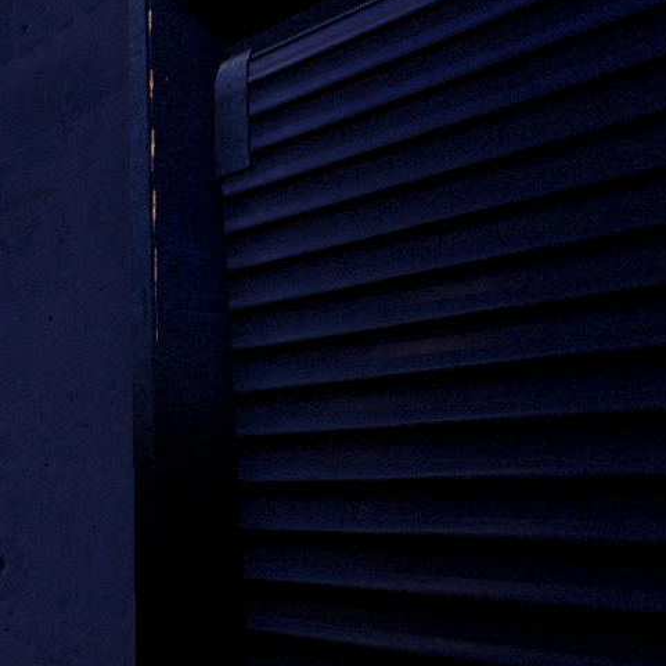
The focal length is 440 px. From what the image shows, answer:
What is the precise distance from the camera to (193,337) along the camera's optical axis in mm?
1295

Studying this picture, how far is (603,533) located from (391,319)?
0.69 m

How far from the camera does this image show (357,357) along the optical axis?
1.29 meters

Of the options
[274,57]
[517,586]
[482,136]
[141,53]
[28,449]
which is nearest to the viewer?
[517,586]

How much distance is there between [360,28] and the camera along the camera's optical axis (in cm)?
138

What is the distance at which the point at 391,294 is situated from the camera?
1263mm

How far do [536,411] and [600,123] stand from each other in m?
0.73

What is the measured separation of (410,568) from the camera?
3.90 ft

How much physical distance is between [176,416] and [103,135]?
37.3 inches

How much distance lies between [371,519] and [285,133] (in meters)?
1.22

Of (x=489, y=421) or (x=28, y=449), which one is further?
(x=28, y=449)

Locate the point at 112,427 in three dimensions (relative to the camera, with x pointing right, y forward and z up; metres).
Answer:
(-0.62, 1.25, -0.26)

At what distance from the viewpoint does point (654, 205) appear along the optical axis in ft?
3.38

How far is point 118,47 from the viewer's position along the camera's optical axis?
4.57 ft

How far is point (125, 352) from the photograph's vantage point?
4.12ft

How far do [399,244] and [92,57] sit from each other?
1252 millimetres

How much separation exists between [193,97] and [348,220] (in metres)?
0.71

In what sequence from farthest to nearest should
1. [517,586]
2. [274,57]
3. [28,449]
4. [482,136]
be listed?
[274,57] > [28,449] > [482,136] > [517,586]

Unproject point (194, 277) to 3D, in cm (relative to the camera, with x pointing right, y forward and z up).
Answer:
(-43, 133, 17)

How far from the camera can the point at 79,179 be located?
55.4 inches

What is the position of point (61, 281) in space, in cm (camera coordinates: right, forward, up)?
(-88, 139, 17)

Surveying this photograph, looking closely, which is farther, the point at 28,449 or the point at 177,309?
the point at 28,449

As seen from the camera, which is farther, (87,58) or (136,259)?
(87,58)
